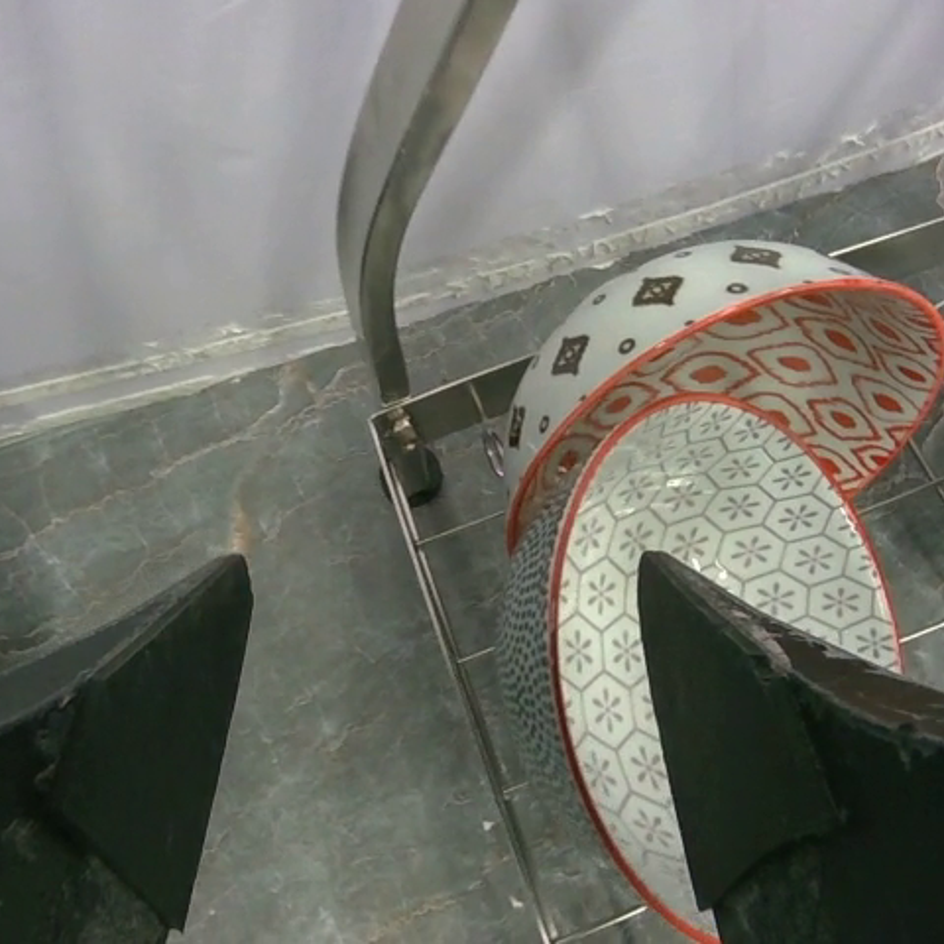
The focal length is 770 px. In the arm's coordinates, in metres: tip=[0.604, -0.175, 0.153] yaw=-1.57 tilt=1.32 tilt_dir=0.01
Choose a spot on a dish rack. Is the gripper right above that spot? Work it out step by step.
Dish rack: pixel (437, 48)
Where the gripper would land: (466, 683)
Offset right in the image: about 0.004 m
Offset up in the image: about 0.073 m
Image right, in the arm's axes = (cos(yaw), sin(yaw)) = (cos(-1.57), sin(-1.57)) = (0.001, -1.000)
Image up, in the arm's axes = (-sin(yaw), cos(yaw)) = (1.000, 0.001)
Move = offset right * image right + offset up * image up = 0.004 * (0.001, -1.000) + 0.073 * (1.000, 0.001) = (0.073, -0.004) m
Target = tip + move = (0.604, -0.175) + (0.073, -0.004) = (0.677, -0.179) m
Distance to move = sqrt(0.073^2 + (-0.004)^2) = 0.073 m
Lined up (within 0.02 m)? 0.073 >= 0.02, so no
